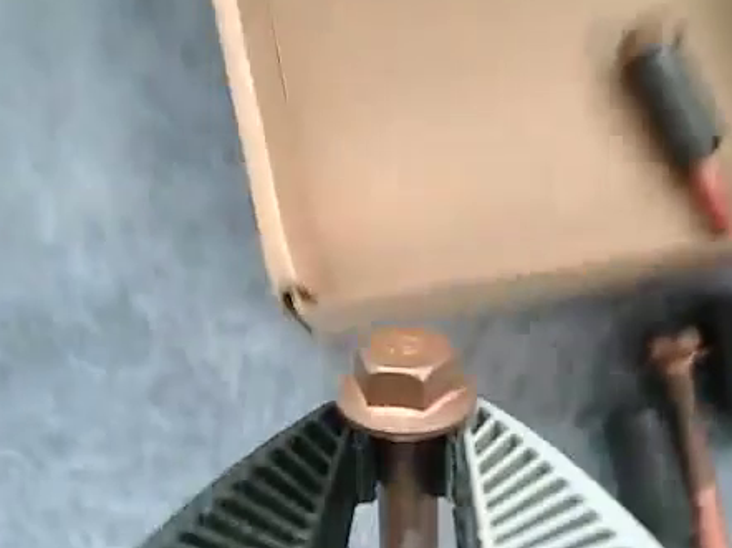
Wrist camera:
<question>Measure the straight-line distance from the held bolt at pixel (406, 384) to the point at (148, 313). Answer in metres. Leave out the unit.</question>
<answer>0.14</answer>
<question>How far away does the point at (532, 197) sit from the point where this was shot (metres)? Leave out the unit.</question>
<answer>0.23</answer>
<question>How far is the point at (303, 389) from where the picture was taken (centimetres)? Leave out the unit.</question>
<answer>22</answer>
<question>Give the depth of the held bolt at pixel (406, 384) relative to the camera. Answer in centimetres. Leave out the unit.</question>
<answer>11</answer>
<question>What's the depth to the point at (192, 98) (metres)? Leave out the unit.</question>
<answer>0.24</answer>
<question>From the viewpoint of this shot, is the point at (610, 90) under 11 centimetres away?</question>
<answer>no</answer>
